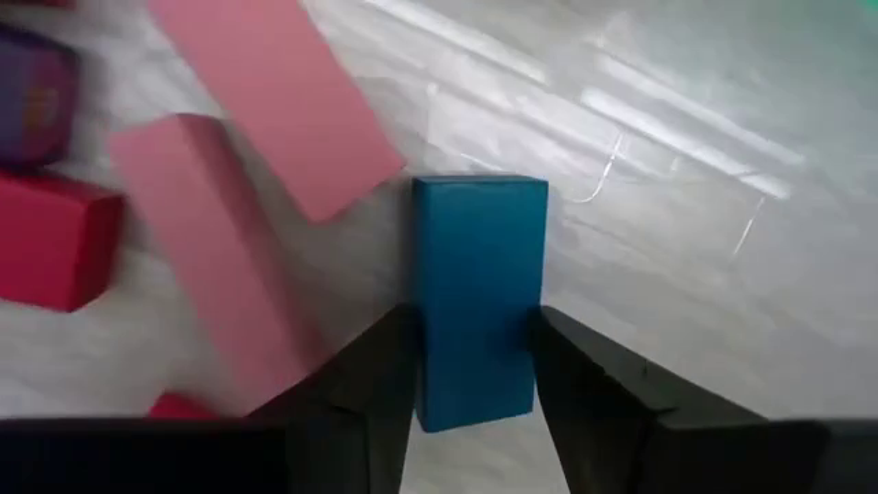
Question: Suppose the gripper grabbed at its current spot and missed the red block at pixel x=62, y=214; from the camera's view, was the miss to the left or right of the red block at pixel x=62, y=214?
Answer: Right.

Question: If a strip of tape covers one side edge of the picture far enough to hide the blue block at pixel x=480, y=213 but not the red block at pixel x=62, y=214, which edge is it on: right or left?
Answer: Right.

